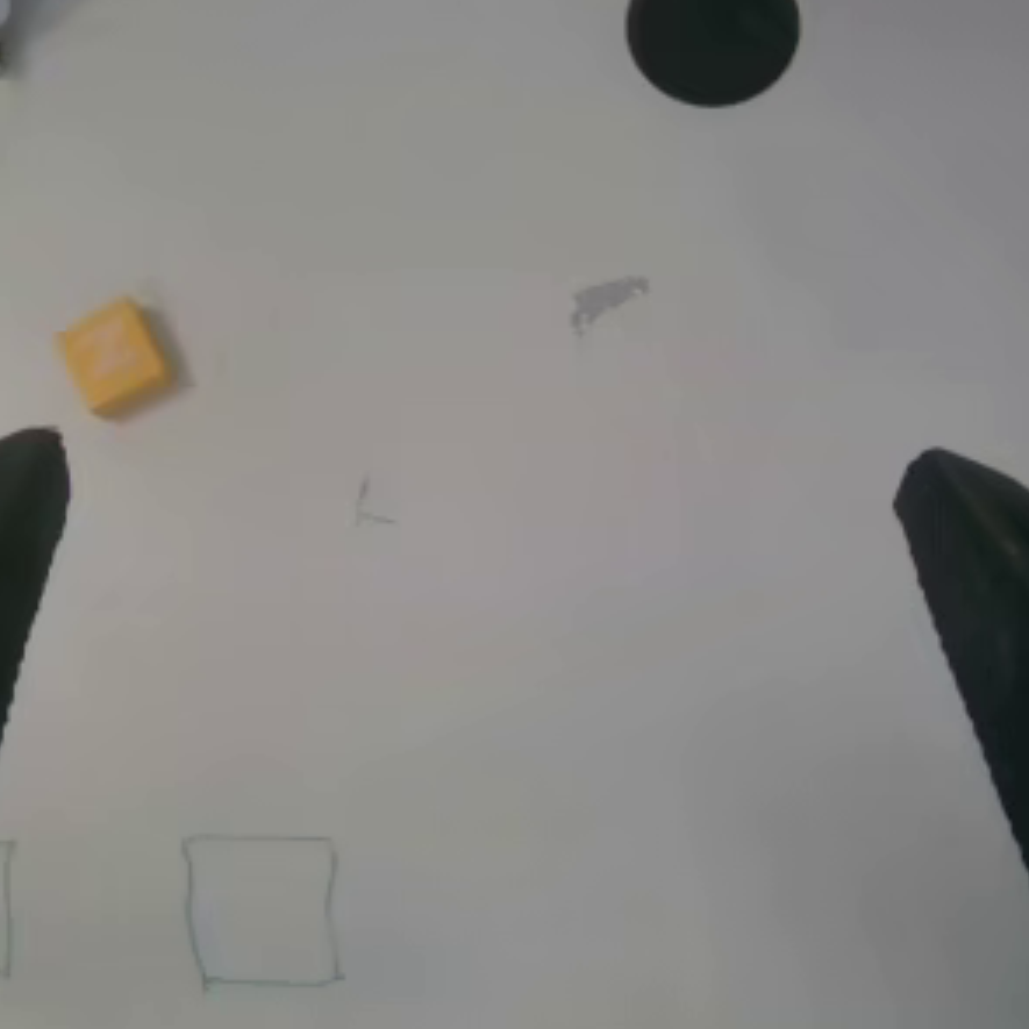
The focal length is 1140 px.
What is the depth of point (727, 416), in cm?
37.7
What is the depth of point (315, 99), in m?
0.40
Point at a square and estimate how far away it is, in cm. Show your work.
Position in the image: (256, 877)
Endpoints: (263, 838), (263, 985)
Span in the image = 985 - 838 = 147 px
True span ≈ 4.7 cm
Distance from the camera = focal length * true span / span in the image = 1140 * 4.7 / 147 = 36.4 cm
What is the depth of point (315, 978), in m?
0.37
